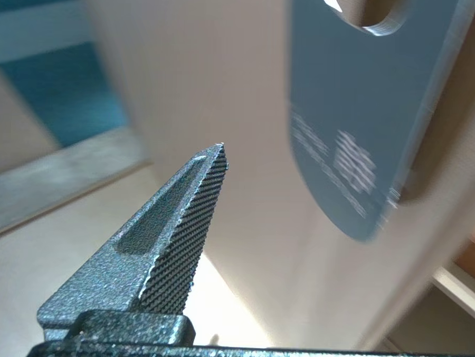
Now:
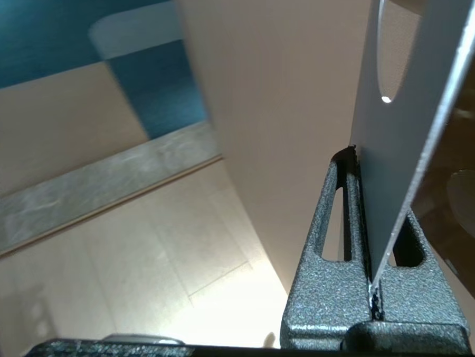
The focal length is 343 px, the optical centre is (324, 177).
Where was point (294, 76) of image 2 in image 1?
[222, 48]
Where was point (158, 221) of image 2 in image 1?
[79, 234]
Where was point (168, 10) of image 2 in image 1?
[71, 11]
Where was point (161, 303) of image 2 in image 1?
hidden
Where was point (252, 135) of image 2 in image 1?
[181, 124]
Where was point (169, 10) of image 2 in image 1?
[72, 10]
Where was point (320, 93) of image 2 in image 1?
[249, 58]
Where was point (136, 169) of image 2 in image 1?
[47, 181]
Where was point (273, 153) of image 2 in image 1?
[205, 136]
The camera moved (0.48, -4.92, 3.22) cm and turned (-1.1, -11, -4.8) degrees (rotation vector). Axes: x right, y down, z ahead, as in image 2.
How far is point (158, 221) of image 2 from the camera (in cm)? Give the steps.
Same point in image 1: (79, 234)
Lens distortion: small
Corrected for the turn = (79, 234) rotated by (1.1, 11, 4.8) degrees = (165, 206)
Shift in y = 206 - 221 = -15 px
Pixels from centre = 206 - 177 = 29 px
Depth = (focal length · move down - pixels from centre · move ahead) / shift = (343 · (-4.92) - 29 · 3.22) / (-15) = (-1687.56 - 93.38) / (-15) = -1780.94 / (-15) = 118.7 cm
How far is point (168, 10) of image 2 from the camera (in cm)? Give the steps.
Same point in image 1: (71, 11)
Lens distortion: small
Corrected for the turn = (71, 11) rotated by (1.1, 11, 4.8) degrees = (172, 5)
Shift in y = 5 - 10 = -5 px, too small to triangulate
Depth by eye ≈ 206.1 cm
